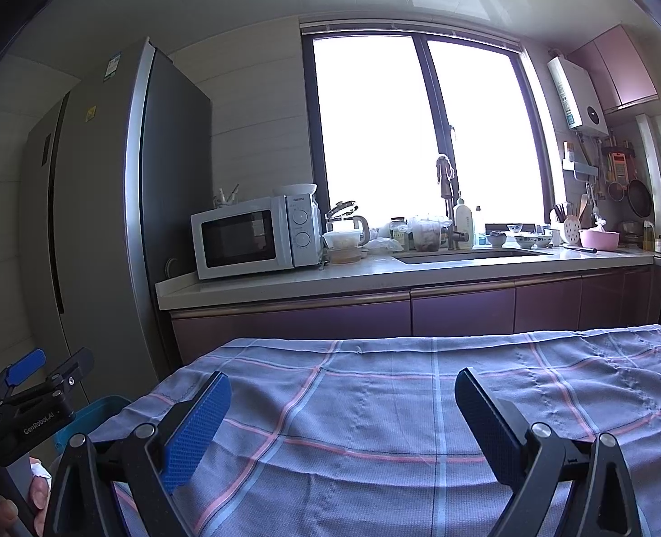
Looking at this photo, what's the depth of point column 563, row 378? 23.8 centimetres
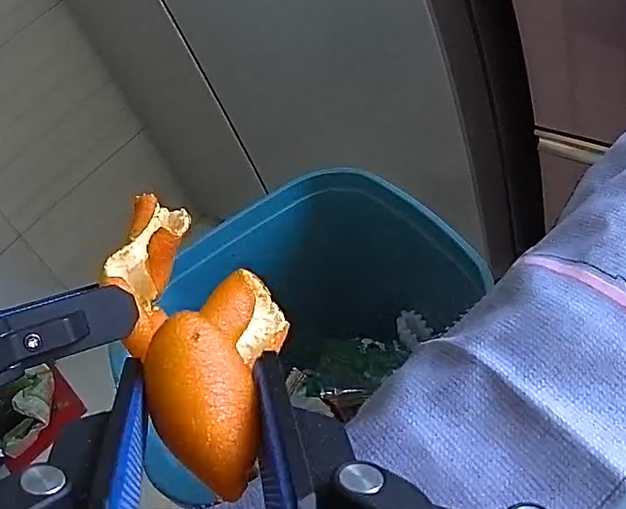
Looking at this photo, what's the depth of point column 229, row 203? 130.0 centimetres
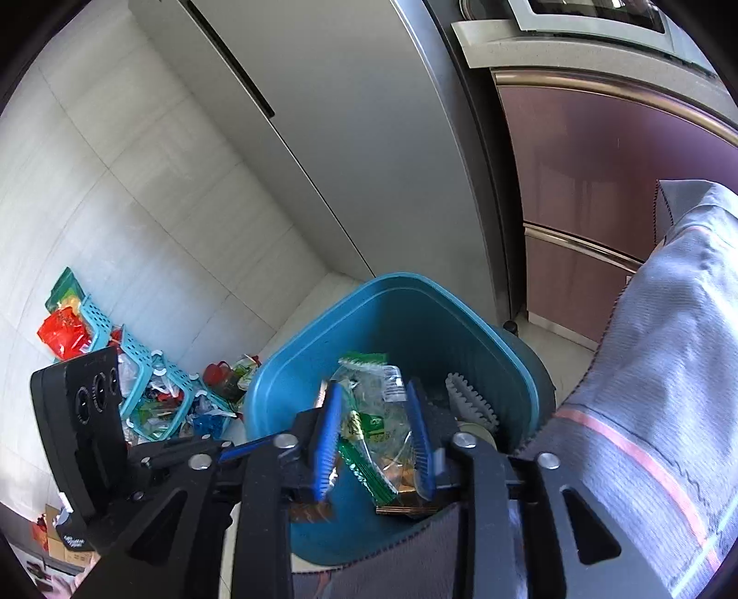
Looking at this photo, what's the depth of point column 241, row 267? 107.8 centimetres
